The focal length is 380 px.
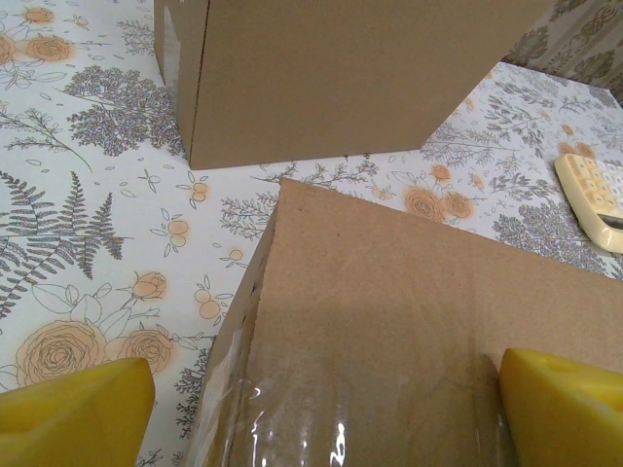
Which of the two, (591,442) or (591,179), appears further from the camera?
(591,179)

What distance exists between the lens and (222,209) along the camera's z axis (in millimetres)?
276

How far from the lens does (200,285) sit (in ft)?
0.798

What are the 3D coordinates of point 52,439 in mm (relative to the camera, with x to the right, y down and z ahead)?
(-44, 34, 63)

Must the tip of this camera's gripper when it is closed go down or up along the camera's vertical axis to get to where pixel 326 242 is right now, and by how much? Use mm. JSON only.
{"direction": "up", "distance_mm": 32}

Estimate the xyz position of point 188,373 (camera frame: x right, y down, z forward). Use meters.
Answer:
(-0.073, 0.080, 0.216)

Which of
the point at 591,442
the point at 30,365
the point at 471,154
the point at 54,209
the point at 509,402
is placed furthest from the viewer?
the point at 471,154

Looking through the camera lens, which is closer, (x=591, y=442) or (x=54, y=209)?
(x=591, y=442)

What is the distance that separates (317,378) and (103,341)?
7.24 inches

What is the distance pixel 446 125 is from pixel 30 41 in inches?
15.49

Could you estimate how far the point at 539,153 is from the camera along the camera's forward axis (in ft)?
1.530

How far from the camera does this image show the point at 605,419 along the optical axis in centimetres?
6.0

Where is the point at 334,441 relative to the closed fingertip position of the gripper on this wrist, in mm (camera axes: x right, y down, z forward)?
(2, 4, -24)

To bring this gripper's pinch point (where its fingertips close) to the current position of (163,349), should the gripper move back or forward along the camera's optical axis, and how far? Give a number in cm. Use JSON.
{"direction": "forward", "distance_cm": 12.4}

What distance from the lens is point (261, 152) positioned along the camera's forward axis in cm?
29.2

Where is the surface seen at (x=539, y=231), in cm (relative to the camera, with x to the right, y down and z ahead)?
(23.4, -0.3, 39.1)

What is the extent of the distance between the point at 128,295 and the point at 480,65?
0.300 meters

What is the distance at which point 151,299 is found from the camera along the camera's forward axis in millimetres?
229

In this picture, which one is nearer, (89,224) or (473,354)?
(473,354)

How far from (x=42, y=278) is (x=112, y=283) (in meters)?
0.036

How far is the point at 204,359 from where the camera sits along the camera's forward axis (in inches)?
8.78

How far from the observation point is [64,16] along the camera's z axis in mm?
314

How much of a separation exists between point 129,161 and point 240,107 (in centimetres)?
9.4

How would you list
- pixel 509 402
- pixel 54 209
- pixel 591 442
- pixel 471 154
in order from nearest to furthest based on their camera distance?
pixel 591 442, pixel 509 402, pixel 54 209, pixel 471 154

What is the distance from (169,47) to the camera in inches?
10.44

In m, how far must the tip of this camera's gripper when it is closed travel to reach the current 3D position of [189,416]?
0.148

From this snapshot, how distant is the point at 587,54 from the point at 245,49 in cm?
61.7
